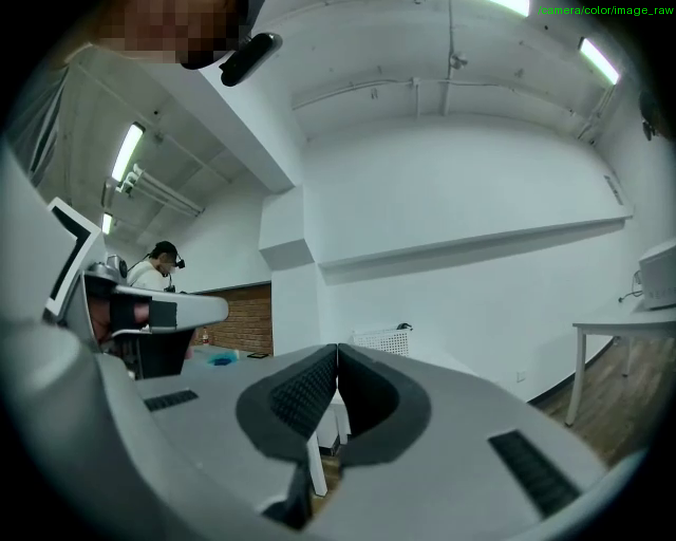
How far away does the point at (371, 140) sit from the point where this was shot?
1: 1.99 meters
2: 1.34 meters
2: 1.34 meters
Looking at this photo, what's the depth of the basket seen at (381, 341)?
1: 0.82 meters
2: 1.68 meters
1: 0.82 meters
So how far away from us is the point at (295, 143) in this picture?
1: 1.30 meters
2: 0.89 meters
1: 1.30 meters
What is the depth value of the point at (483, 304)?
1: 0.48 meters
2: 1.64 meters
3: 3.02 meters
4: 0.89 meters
4: 0.89 meters
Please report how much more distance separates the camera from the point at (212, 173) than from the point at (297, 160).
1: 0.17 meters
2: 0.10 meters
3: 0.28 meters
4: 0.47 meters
4: 0.47 meters
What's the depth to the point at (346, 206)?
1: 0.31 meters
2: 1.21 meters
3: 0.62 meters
2: 1.21 meters
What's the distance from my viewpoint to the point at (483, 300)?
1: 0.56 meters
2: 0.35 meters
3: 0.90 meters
3: 0.90 meters
